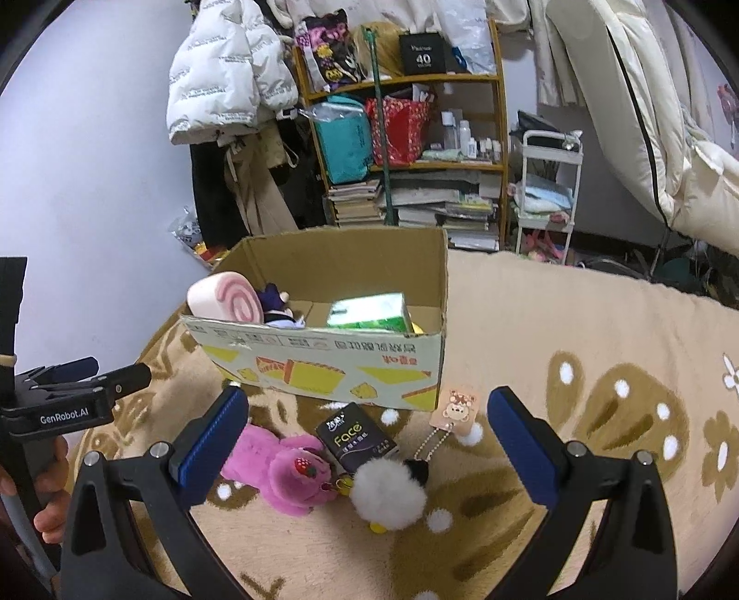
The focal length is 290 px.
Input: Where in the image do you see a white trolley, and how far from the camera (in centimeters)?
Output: (547, 194), 74 centimetres
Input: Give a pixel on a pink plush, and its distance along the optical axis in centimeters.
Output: (287, 470), 18 centimetres
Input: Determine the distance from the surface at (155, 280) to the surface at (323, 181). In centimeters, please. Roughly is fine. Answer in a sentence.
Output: The surface at (155, 280) and the surface at (323, 181) sit about 83 centimetres from each other.
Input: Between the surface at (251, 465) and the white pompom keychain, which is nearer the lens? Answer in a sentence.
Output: Between the white pompom keychain and the surface at (251, 465), the one that comes first in depth is the white pompom keychain.
